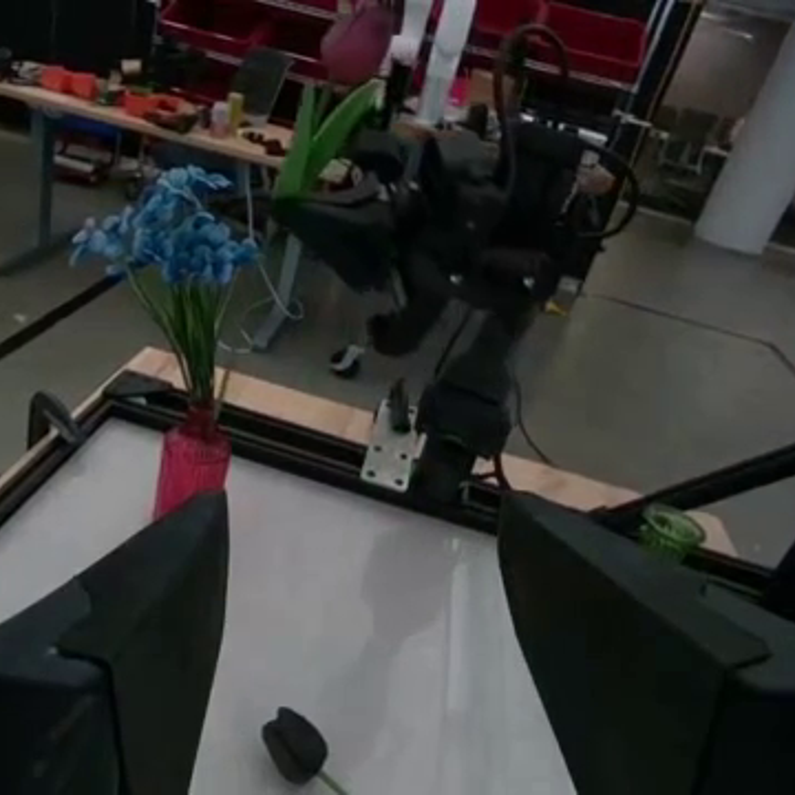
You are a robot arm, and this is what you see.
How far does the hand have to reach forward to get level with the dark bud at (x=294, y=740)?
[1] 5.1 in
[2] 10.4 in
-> 2
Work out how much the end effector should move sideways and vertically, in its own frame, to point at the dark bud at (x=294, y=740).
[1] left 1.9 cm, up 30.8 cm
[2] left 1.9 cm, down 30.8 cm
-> 2
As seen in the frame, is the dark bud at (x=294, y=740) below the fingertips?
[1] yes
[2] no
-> 1
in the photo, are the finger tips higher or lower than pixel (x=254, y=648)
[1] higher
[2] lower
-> 1
